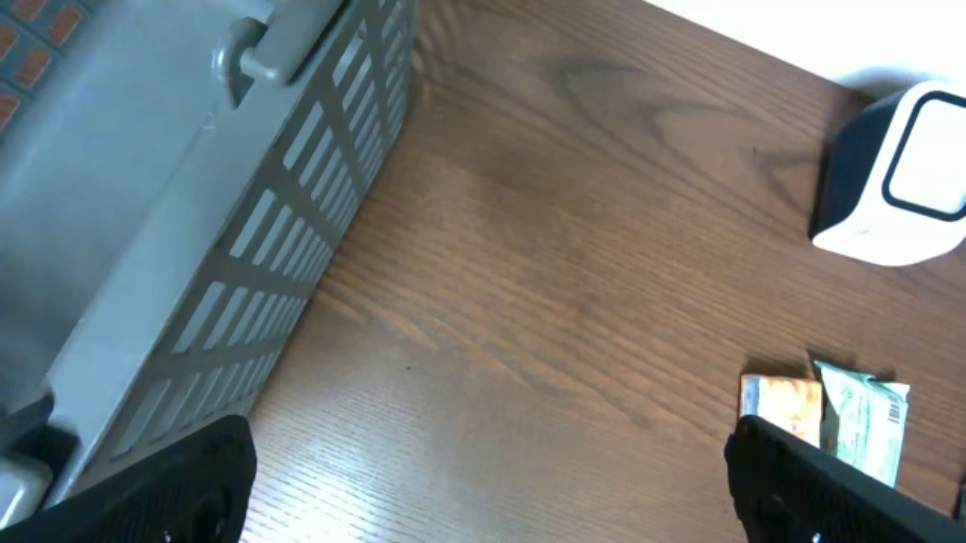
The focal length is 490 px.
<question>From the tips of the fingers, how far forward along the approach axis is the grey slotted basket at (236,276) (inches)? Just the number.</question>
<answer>3.4</answer>
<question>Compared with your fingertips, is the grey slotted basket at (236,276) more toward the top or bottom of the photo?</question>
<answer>top</answer>
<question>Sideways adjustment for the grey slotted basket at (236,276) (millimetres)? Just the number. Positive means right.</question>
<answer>-90</answer>
